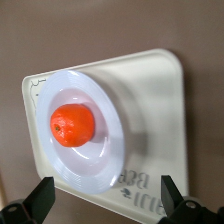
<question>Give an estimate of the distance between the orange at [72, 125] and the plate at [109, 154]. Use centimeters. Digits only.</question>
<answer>8.1</answer>
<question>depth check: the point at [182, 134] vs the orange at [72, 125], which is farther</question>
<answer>orange at [72, 125]</answer>
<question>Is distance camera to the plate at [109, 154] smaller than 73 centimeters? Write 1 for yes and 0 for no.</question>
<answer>1</answer>
